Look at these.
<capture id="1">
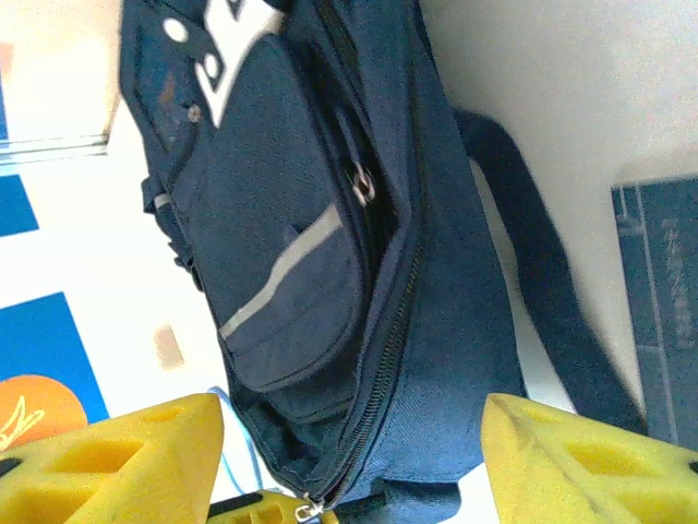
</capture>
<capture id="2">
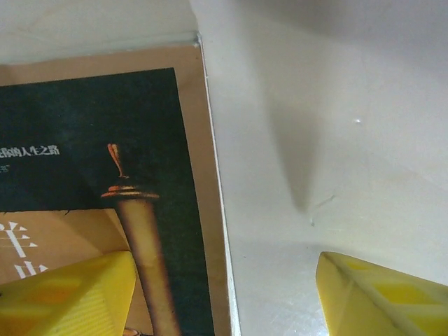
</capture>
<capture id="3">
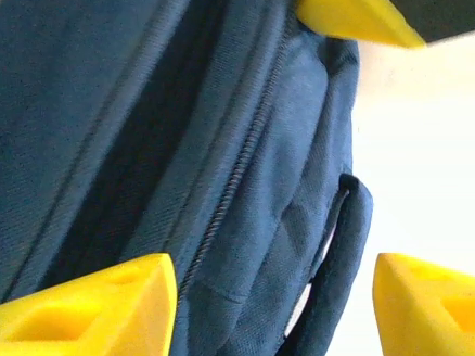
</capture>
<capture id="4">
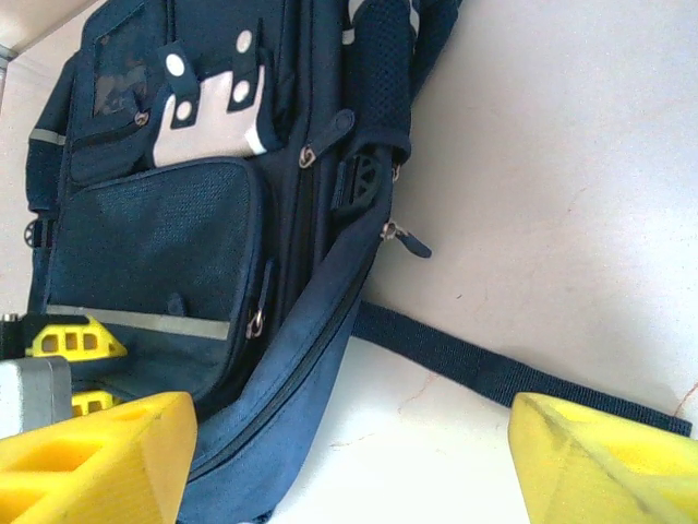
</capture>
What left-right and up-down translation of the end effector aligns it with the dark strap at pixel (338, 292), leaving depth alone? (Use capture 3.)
0.030 metres right and 0.080 metres down
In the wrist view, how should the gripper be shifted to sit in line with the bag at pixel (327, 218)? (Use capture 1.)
0.011 metres left and 0.005 metres up
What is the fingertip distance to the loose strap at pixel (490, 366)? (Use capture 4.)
0.156 metres
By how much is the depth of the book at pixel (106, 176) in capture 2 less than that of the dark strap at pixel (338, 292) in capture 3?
0.107 metres
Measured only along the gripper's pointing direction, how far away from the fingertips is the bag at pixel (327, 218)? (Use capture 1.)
0.108 metres
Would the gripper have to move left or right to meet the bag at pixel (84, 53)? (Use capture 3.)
left
